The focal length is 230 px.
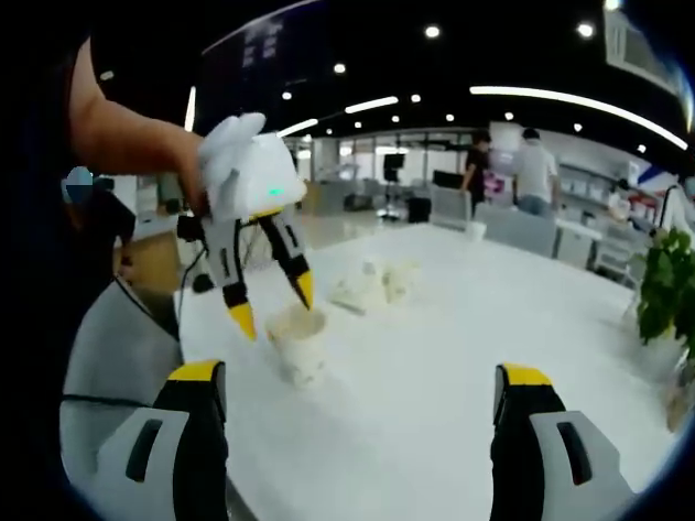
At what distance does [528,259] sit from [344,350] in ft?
2.848

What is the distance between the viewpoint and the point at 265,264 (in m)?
0.697

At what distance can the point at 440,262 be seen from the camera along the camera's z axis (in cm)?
71.2

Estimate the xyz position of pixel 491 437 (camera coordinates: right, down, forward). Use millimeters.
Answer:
(172, 215, 178)

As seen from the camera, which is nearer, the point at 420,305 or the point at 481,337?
the point at 481,337

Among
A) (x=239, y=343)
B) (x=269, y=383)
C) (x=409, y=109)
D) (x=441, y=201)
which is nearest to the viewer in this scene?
(x=269, y=383)

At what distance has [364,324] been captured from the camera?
1.396ft

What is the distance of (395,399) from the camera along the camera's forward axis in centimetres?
26.2

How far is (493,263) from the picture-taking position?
0.704m

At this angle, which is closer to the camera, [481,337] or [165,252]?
[481,337]

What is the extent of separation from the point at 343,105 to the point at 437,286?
5411mm

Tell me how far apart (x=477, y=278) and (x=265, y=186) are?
2.084ft

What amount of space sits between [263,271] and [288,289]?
14.3cm

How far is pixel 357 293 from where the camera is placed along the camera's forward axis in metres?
0.458

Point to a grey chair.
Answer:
(108,359)

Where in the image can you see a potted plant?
(668, 282)

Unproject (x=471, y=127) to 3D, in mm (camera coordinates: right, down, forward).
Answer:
(2833, -3107, 4176)

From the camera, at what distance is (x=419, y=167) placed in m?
5.484

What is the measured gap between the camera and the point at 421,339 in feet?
1.230
